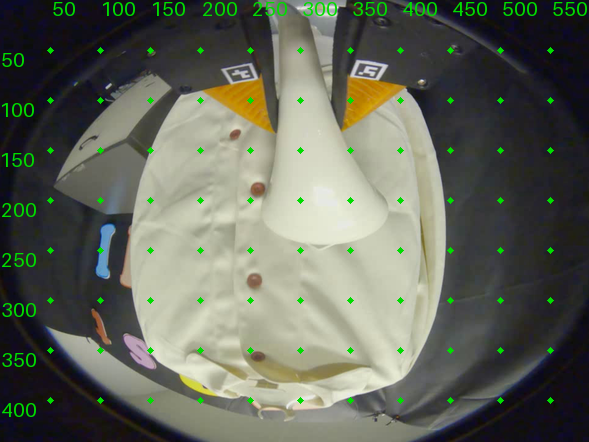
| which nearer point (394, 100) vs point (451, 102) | point (394, 100) |
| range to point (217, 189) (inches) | 8.1 |
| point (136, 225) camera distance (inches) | 8.0 |
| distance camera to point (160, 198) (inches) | 8.1 |
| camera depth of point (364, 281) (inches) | 7.2 |
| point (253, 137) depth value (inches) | 8.2 |
